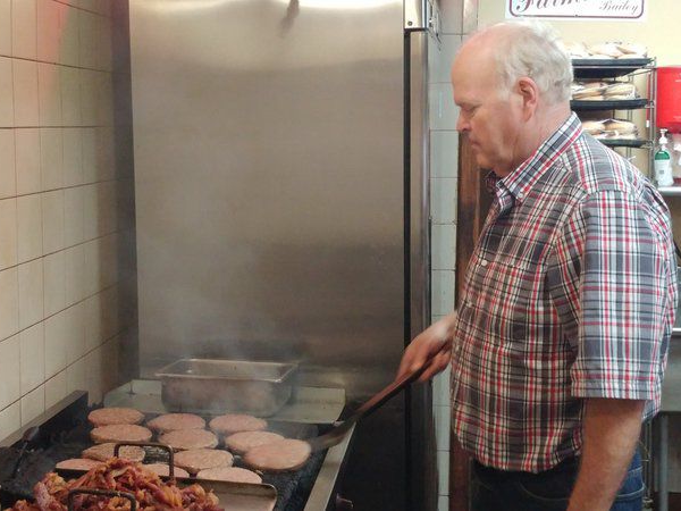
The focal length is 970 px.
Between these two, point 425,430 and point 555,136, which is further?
point 425,430

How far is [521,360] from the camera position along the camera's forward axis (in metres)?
1.93

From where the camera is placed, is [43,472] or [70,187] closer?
[43,472]

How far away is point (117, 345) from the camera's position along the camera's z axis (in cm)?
309

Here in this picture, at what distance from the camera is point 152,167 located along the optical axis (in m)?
2.99

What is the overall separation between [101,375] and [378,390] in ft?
2.81

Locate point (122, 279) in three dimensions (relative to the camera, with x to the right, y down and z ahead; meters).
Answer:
(-0.69, 0.08, 3.08)

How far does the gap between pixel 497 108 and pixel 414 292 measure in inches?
41.0

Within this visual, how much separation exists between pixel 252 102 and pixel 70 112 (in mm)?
534

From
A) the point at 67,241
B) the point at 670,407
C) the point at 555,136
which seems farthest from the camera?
the point at 670,407

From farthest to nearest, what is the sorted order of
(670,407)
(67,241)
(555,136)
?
(670,407)
(67,241)
(555,136)

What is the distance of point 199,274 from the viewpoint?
9.90ft

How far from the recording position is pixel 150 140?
2.98 meters

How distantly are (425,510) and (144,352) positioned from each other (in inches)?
41.2

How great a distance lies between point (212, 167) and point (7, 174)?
736 mm

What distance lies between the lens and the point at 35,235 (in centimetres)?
253

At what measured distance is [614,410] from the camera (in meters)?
1.75

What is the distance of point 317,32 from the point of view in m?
2.87

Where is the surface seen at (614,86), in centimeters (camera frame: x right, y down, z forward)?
(112, -69, 397)

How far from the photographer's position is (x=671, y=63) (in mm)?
4288

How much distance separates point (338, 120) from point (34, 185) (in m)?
0.90

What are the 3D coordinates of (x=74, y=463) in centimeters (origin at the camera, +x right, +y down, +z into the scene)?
(-61, 47, 221)

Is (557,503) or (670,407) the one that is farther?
(670,407)
